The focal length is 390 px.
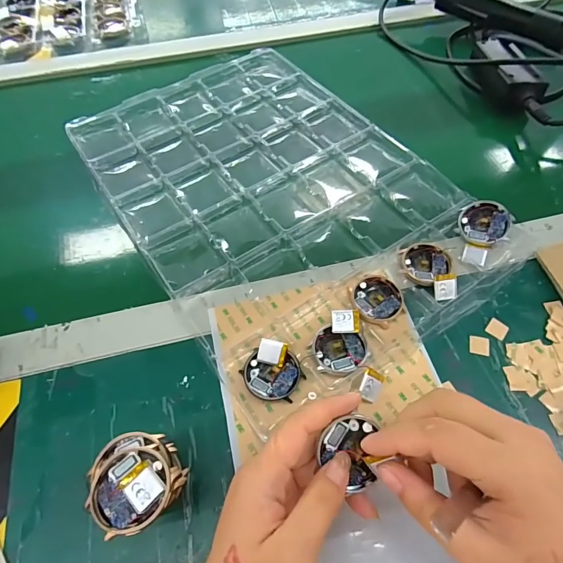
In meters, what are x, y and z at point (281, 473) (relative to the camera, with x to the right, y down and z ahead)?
(0.000, 0.106, 0.213)

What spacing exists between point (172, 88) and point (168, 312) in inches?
13.06

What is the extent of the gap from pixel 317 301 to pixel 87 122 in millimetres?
365

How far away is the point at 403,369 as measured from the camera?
313 millimetres

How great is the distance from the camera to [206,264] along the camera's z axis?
1.206 ft

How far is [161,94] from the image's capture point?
0.505 meters

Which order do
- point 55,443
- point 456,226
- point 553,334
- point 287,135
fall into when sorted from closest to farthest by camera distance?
point 55,443 < point 553,334 < point 456,226 < point 287,135

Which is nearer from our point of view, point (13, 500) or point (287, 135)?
point (13, 500)

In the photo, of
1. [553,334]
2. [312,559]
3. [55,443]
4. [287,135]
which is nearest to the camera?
[312,559]

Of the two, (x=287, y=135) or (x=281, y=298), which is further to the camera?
(x=287, y=135)

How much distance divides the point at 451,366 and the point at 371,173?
230mm

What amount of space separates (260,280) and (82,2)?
0.610 metres

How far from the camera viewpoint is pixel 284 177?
42.8 centimetres

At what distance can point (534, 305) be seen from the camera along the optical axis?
340 millimetres

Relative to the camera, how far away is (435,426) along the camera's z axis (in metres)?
0.196

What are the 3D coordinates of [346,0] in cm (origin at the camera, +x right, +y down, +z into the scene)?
(10.7, -46.4, 64.1)

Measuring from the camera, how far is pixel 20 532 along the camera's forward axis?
26.0 centimetres

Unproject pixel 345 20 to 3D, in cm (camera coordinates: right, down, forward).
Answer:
(10.1, -41.2, 61.1)

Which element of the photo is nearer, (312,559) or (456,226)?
(312,559)

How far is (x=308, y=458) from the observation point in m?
0.244

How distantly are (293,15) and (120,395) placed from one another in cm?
62.6

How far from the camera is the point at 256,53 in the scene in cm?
55.2

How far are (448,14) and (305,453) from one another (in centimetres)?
66.0
